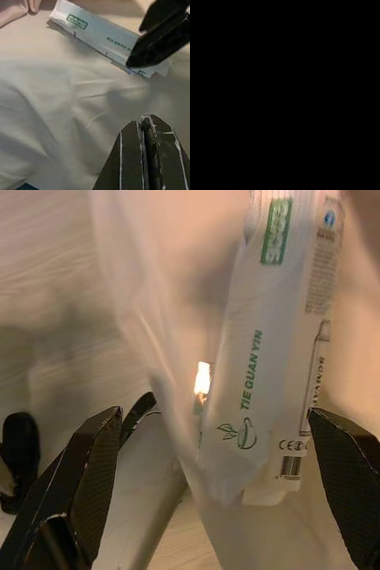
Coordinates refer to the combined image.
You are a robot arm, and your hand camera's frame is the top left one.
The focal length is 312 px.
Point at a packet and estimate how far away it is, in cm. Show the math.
Location: (94, 32)
Endpoints: (56, 2), (165, 75)
Size in the image = √((165 - 56)² + (75 - 2)²) = 131 px
True size ≈ 15.7 cm
Distance from the camera = focal length · true size / size in the image = 312 · 15.7 / 131 = 37.4 cm
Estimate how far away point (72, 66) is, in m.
0.34
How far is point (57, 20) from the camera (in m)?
0.36
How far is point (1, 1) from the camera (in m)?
0.35
